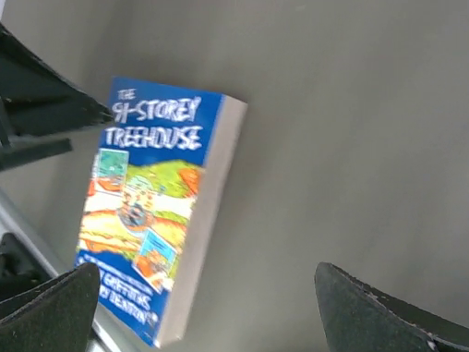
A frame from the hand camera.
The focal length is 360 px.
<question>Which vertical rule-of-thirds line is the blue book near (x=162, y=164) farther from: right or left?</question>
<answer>right</answer>
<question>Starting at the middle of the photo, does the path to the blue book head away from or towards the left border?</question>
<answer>towards</answer>
